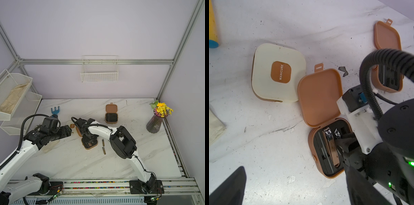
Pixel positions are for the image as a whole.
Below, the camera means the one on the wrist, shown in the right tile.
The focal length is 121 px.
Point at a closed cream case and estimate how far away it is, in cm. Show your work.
Pixel: (277, 74)
Edges: (275, 101), (282, 46)
Span in pixels = sqrt((282 - 275)**2 + (101 - 46)**2) = 55 px
True span ~ 10.8 cm
Distance = focal length * true span / span in pixels = 121 * 10.8 / 55 = 23.8 cm
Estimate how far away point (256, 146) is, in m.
0.237
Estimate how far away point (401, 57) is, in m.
0.072
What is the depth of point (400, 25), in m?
0.436
